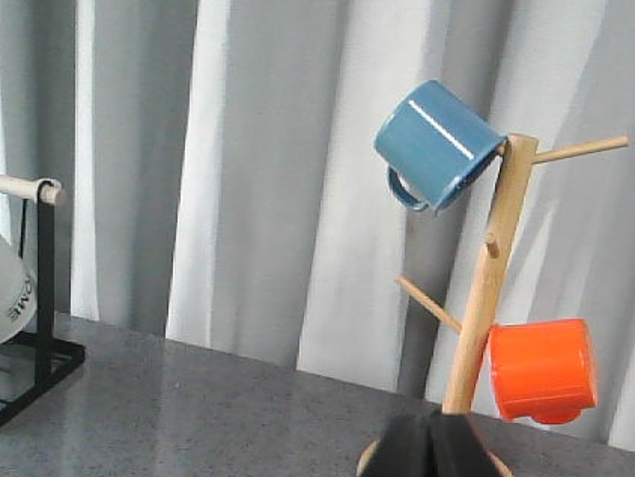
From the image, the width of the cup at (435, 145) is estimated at 6.9 cm.
